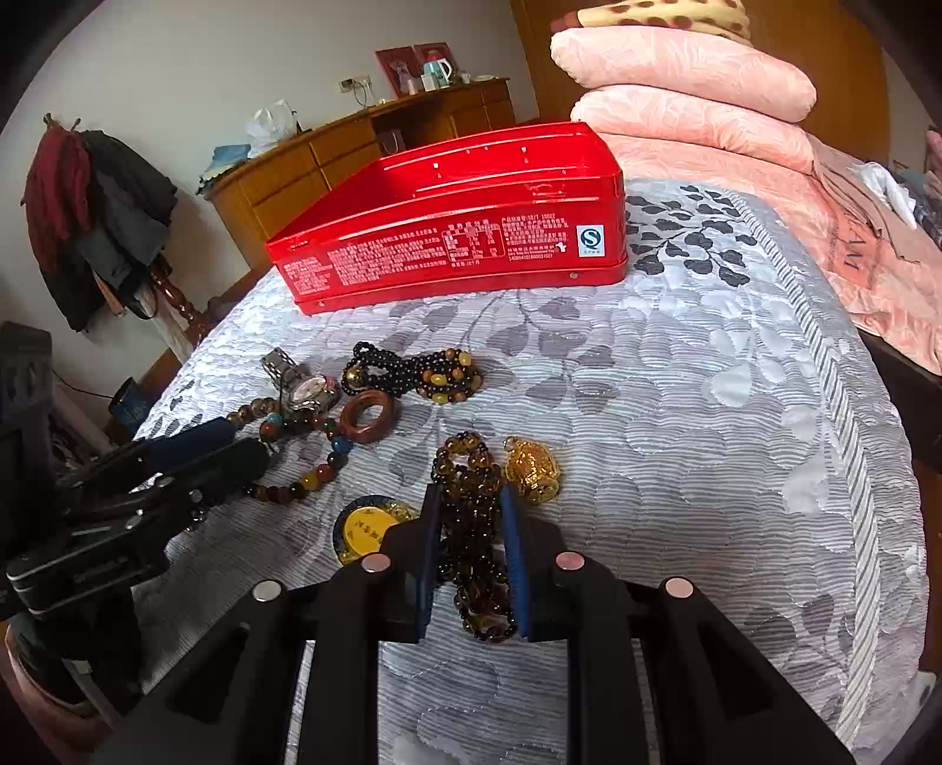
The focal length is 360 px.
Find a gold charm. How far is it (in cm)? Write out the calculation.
Pixel: (531, 468)
Edge pixels: (505, 471), (558, 468)
Size in pixels = √((558 - 505)² + (471 - 468)²) = 53 px
Real size ≈ 2.0 cm
Depth = focal length · real size / size in pixels = 360 · 2.0 / 53 = 13.6 cm
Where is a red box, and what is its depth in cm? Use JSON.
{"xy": [511, 208], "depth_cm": 17.2}
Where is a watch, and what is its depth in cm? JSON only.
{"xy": [305, 391], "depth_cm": 19.0}
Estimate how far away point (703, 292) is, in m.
0.174
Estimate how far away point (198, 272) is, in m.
1.371
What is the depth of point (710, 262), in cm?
19.0
